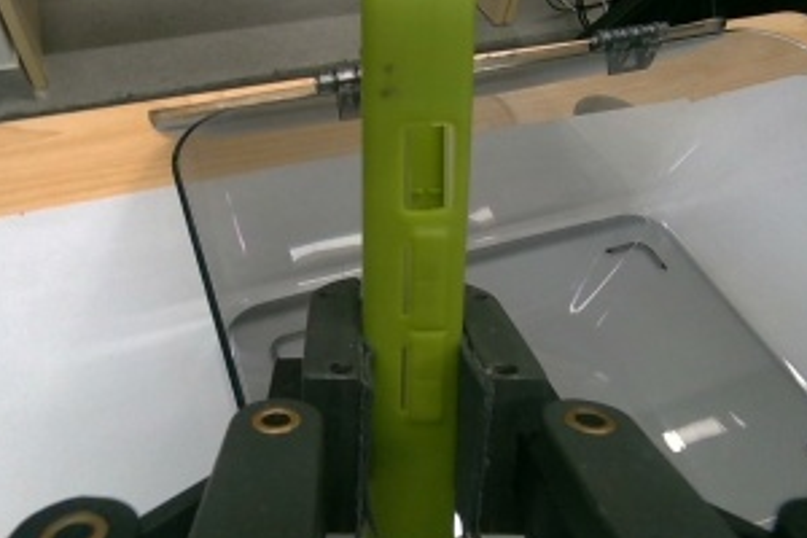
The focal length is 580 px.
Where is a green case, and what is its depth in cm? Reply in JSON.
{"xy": [418, 229], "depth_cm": 8.5}
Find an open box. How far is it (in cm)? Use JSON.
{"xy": [630, 297], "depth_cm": 26.1}
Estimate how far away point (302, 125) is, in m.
0.18
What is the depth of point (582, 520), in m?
0.06
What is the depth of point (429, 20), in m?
0.08
